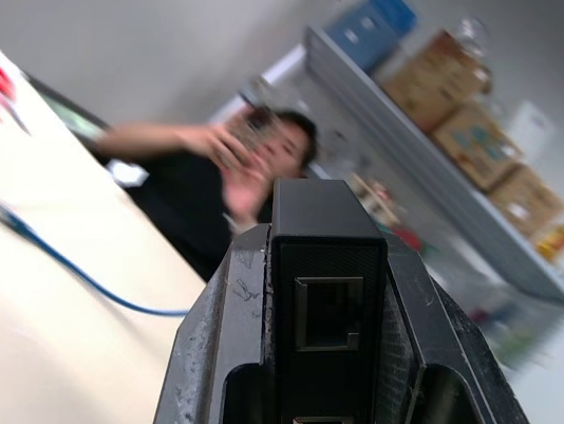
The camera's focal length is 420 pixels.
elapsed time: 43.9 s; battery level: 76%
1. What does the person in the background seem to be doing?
Holding up and handling an object
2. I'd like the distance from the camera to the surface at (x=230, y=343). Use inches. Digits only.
2.4
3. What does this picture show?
A tilted view past a black gripper shows a pale tabletop with a blue cable, a blurry person in dark clothing holding something up near their face, and a shelf with boxes behind them.
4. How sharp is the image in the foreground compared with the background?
The foreground gripper is fairly sharp, while the background is blurry.
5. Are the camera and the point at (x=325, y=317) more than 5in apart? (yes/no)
No
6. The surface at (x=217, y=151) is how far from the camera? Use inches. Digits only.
33.7
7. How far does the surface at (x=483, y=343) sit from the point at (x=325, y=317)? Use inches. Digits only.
1.0
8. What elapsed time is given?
43.9 s
